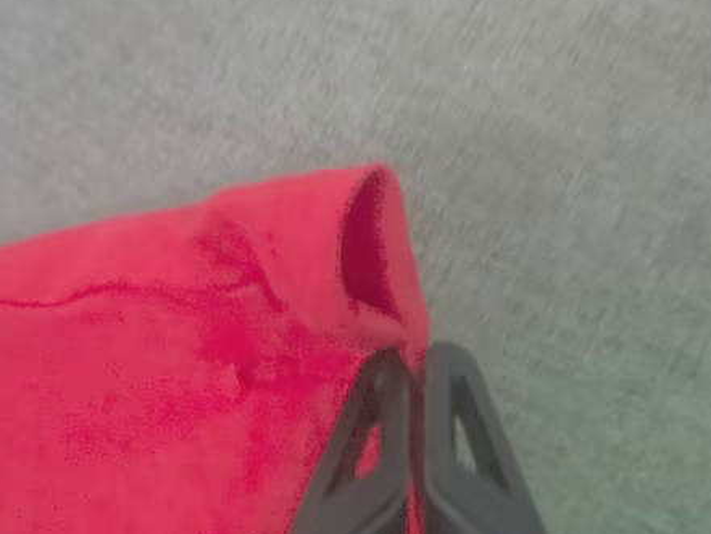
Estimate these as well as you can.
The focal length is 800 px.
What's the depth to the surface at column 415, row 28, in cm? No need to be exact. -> 17 cm.
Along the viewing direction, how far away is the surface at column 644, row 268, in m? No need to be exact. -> 0.15 m.
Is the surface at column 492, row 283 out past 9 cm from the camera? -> Yes.
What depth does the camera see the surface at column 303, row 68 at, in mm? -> 172 mm.
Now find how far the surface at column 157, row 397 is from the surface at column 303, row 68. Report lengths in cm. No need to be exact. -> 8 cm.
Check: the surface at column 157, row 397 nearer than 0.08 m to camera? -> No.
